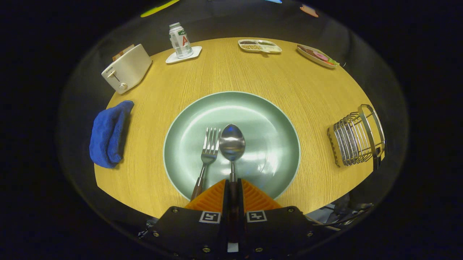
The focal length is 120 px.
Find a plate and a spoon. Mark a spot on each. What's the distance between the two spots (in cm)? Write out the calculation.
Plate: at (267, 165), depth ~ 15.7 cm
Spoon: at (232, 143), depth ~ 16.1 cm
Gap across the image ~ 6.2 cm
Depth gap = 16.1 - 15.7 = 0.4 cm
Total distance = sqrt(gap across the image**2 + depth gap**2) = sqrt(6.2**2 + 0.4**2) = 6.2 cm
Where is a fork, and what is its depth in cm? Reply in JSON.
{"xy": [211, 142], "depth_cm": 17.2}
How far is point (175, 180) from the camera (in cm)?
13.6
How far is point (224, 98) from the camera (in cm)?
18.7
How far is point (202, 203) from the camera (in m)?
0.08
